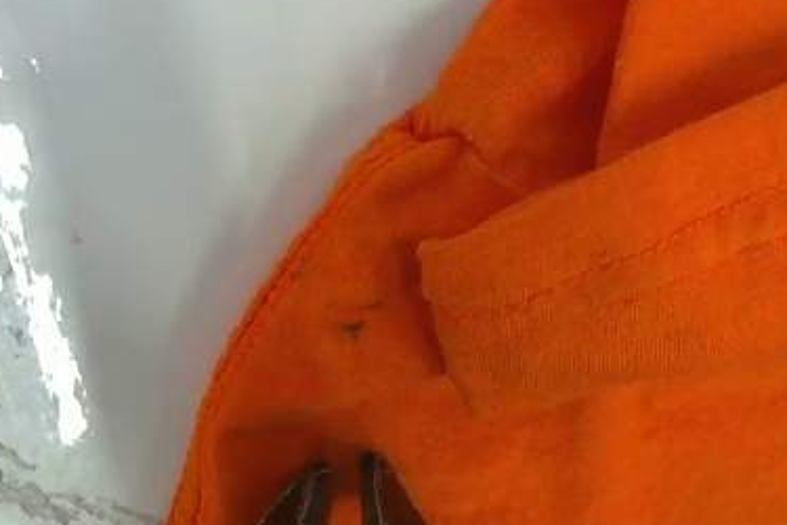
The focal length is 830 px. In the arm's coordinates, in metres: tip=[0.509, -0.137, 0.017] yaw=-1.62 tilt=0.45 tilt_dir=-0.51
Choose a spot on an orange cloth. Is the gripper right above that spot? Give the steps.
Orange cloth: at (657, 292)
Spot straight below the gripper: (340, 477)
Offset right in the image ≈ 0.039 m
Offset up in the image ≈ 0.043 m
Image right, in the arm's axes = (cos(yaw), sin(yaw)) = (cos(-1.62), sin(-1.62)) = (-0.049, -0.999)
Image up, in the arm's axes = (-sin(yaw), cos(yaw)) = (0.999, -0.049)
Move = offset right * image right + offset up * image up = 0.039 * (-0.049, -0.999) + 0.043 * (0.999, -0.049) = (0.041, -0.041) m
Goal = tip + move = (0.509, -0.137) + (0.041, -0.041) = (0.550, -0.178) m
Length of the move = sqrt(0.041^2 + (-0.041)^2) = 0.058 m
Lined up (within 0.02 m)? 0.058 >= 0.02, so no
